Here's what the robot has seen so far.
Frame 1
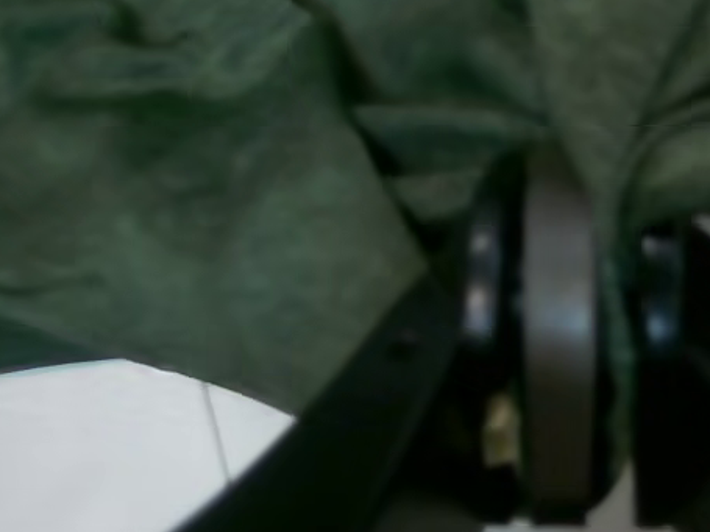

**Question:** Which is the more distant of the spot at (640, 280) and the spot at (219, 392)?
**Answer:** The spot at (219, 392) is further.

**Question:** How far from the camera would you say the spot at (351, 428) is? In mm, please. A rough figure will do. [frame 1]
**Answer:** About 77 mm.

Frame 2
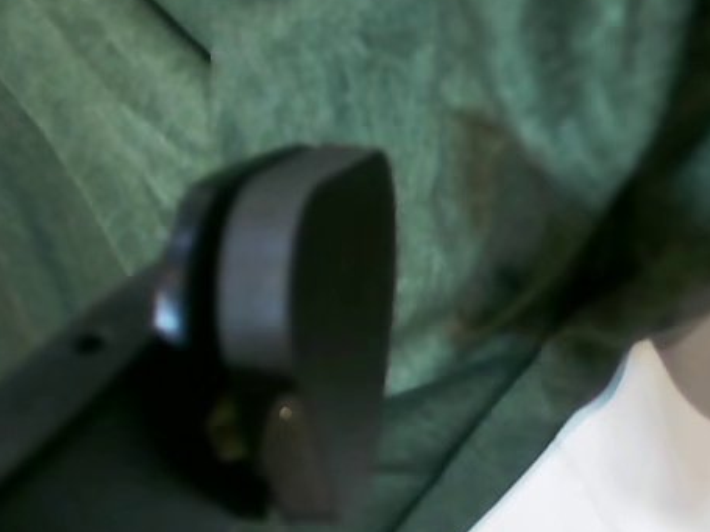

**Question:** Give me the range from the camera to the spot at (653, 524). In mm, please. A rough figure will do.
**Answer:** About 153 mm.

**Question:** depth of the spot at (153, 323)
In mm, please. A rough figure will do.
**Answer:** About 86 mm.

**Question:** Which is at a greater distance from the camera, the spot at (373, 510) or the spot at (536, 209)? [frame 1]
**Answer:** That would be the spot at (536, 209).

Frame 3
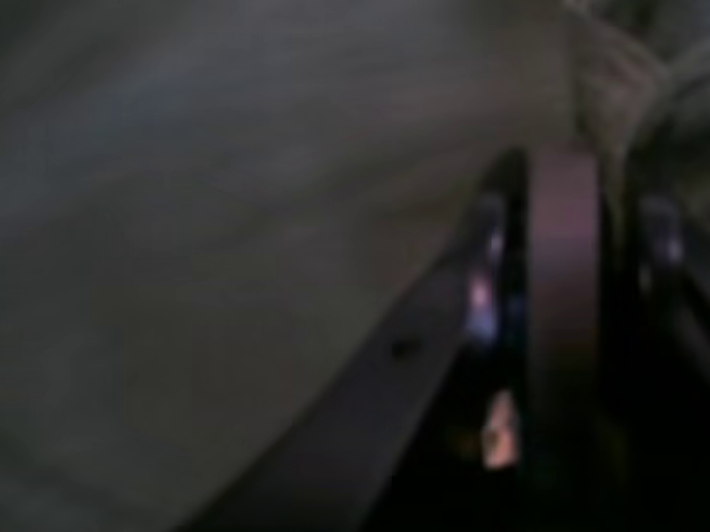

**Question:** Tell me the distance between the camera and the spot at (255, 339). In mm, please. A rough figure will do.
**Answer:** About 187 mm from the camera.

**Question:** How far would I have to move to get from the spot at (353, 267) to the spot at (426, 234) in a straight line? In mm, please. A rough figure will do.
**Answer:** That's roughly 17 mm.

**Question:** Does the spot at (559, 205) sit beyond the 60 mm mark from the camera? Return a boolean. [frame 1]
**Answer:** True

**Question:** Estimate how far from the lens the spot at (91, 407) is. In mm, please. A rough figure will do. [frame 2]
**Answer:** 77 mm or so.

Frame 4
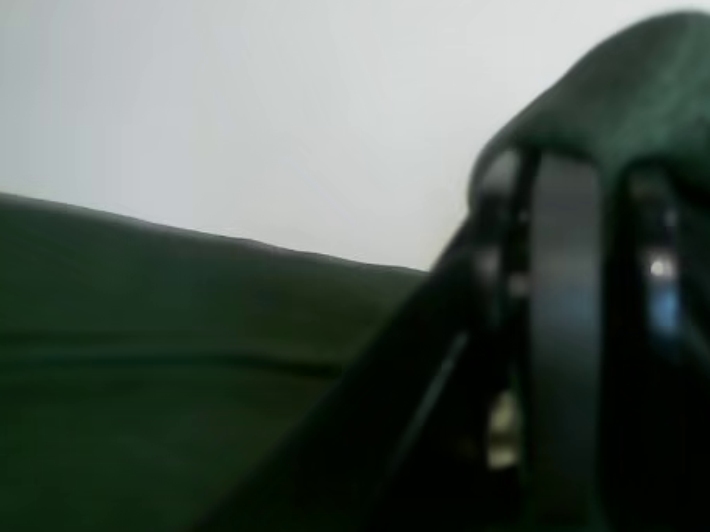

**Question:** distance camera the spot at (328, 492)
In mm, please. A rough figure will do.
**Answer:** The camera is 69 mm from the spot at (328, 492).

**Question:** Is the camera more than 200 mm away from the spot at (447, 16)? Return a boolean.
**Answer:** True

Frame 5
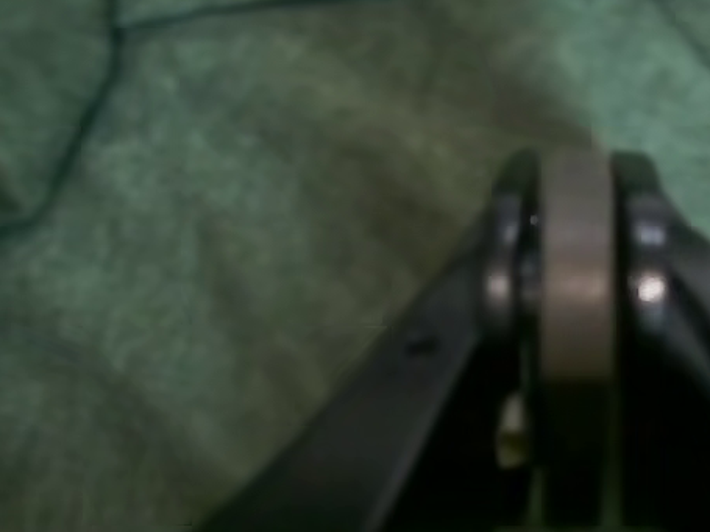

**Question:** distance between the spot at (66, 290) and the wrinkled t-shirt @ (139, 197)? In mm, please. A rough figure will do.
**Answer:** About 17 mm, straight-line.

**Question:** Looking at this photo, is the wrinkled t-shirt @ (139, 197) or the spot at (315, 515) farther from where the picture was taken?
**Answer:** The wrinkled t-shirt @ (139, 197) is deeper.

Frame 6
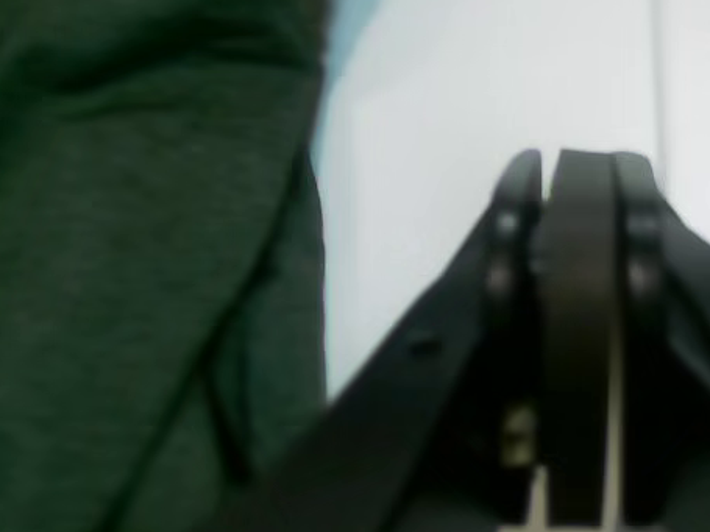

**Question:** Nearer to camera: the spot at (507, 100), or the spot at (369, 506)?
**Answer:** It looks like the spot at (369, 506) is nearer.

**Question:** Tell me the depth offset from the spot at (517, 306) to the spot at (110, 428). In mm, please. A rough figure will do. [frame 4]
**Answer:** Estimated 198 mm.

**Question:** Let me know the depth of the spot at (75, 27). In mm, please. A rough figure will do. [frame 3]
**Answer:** I'd estimate 202 mm.

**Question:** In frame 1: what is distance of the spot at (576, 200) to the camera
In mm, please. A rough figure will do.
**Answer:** The depth is 94 mm.

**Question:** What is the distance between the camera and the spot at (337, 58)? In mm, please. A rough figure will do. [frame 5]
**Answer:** The spot at (337, 58) sits about 136 mm away.

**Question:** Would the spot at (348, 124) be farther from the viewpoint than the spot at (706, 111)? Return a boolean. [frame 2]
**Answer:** True

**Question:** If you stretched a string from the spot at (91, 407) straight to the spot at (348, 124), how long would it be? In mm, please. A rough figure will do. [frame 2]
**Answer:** It comes to 91 mm.

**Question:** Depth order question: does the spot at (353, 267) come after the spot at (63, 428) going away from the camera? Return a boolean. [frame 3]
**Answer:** False

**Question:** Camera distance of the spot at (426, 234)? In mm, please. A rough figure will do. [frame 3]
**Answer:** It's about 164 mm away.

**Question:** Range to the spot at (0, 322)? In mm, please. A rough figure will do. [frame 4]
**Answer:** Looks like 318 mm.

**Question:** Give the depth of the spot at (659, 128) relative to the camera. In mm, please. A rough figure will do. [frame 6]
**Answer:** Looks like 190 mm.

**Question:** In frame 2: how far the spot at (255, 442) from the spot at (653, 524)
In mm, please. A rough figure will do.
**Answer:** About 95 mm, straight-line.

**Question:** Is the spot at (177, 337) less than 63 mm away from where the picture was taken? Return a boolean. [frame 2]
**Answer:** False

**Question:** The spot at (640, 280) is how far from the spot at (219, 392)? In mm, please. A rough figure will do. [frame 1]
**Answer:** Just about 150 mm.

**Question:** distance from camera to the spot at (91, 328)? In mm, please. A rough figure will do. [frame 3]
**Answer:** Roughly 210 mm from the viewpoint.

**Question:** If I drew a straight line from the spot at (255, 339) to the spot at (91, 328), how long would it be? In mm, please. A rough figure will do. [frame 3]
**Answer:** 43 mm

